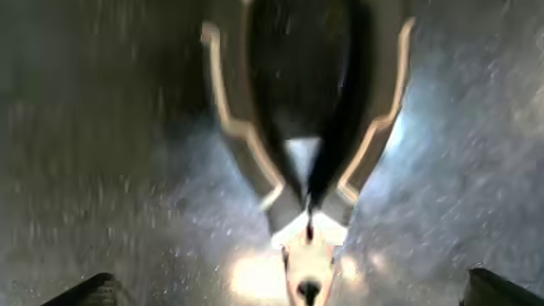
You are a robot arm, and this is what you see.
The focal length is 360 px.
Please tell me the depth of the pliers at (307,261) as seen from the camera.
Roughly 12.9 centimetres.
Which of these is closer to the viewer: point (451,269) or point (375,77)?
Point (375,77), by the look of it.
What distance separates point (130,50) from the camera?
10.7 centimetres, roughly.
